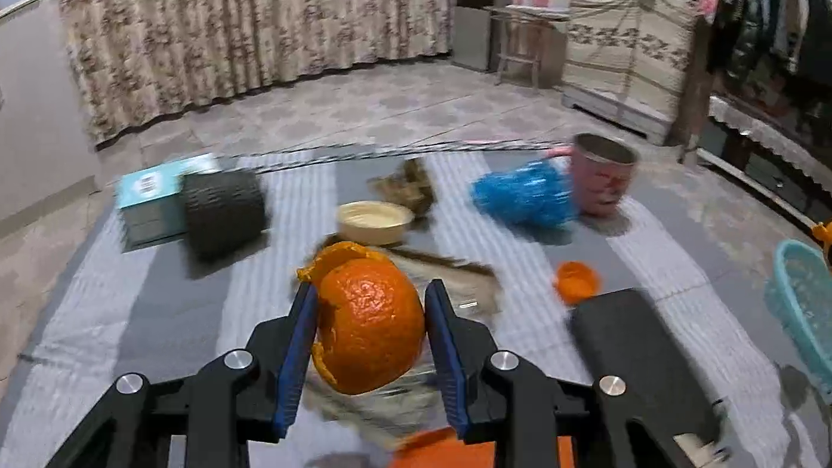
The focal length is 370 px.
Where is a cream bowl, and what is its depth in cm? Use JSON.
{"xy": [375, 219], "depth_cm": 30.9}
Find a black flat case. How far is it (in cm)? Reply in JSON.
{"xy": [638, 358], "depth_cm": 18.3}
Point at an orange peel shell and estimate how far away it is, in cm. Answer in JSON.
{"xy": [366, 329], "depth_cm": 10.1}
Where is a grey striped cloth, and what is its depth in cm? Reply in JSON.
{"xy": [143, 333], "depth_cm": 22.8}
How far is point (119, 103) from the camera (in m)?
1.712
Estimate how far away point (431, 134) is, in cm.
167.8
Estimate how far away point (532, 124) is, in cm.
178.5
